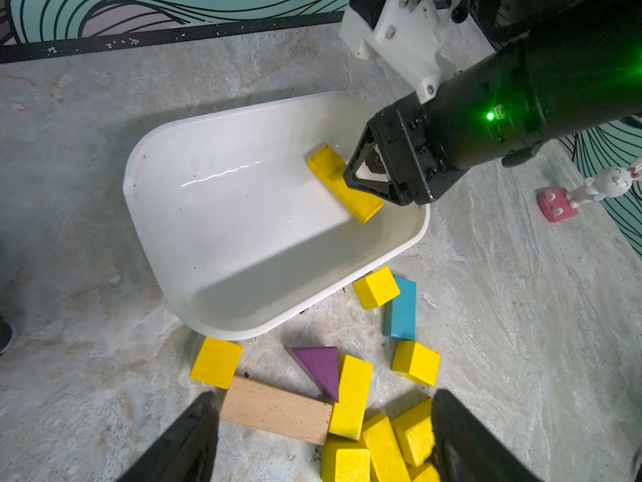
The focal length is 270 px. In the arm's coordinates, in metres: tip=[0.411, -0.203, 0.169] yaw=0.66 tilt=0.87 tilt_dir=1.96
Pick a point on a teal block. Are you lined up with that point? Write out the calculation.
Teal block: pixel (401, 308)
Spot straight below the gripper: (270, 372)
Gap right in the picture ~ 0.130 m
Gap up in the picture ~ 0.055 m
Picture right, in the arm's axes = (cos(yaw), sin(yaw)) = (cos(0.66), sin(0.66)) = (0.790, 0.613)
Picture up, in the arm's axes = (-sin(yaw), cos(yaw)) = (-0.613, 0.790)
Move = gap right * picture right + gap up * picture up = 0.130 * (0.790, 0.613) + 0.055 * (-0.613, 0.790) = (0.069, 0.123) m
Goal = tip + move = (0.411, -0.203) + (0.069, 0.123) = (0.480, -0.080) m
Length of the move = sqrt(0.069**2 + 0.123**2) = 0.141 m
Lined up (within 0.02 m)? 0.141 >= 0.02, so no
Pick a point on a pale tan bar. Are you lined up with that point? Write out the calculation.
Pale tan bar: pixel (274, 411)
Spot straight below the gripper: (270, 372)
Gap right in the picture ~ 0.003 m
Gap up in the picture ~ -0.027 m
Picture right, in the arm's axes = (cos(yaw), sin(yaw)) = (cos(0.66), sin(0.66)) = (0.790, 0.613)
Picture up, in the arm's axes = (-sin(yaw), cos(yaw)) = (-0.613, 0.790)
Move = gap right * picture right + gap up * picture up = 0.003 * (0.790, 0.613) + (-0.027) * (-0.613, 0.790) = (0.019, -0.019) m
Goal = tip + move = (0.411, -0.203) + (0.019, -0.019) = (0.430, -0.222) m
Length of the move = sqrt(0.019**2 + (-0.019)**2) = 0.027 m
Lined up (within 0.02 m)? 0.027 >= 0.02, so no
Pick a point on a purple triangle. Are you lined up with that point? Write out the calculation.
Purple triangle: pixel (320, 366)
Spot straight below the gripper: (270, 372)
Gap right in the picture ~ 0.038 m
Gap up in the picture ~ 0.005 m
Picture right, in the arm's axes = (cos(yaw), sin(yaw)) = (cos(0.66), sin(0.66)) = (0.790, 0.613)
Picture up, in the arm's axes = (-sin(yaw), cos(yaw)) = (-0.613, 0.790)
Move = gap right * picture right + gap up * picture up = 0.038 * (0.790, 0.613) + 0.005 * (-0.613, 0.790) = (0.027, 0.027) m
Goal = tip + move = (0.411, -0.203) + (0.027, 0.027) = (0.438, -0.176) m
Length of the move = sqrt(0.027**2 + 0.027**2) = 0.038 m
Lined up (within 0.02 m)? 0.038 >= 0.02, so no
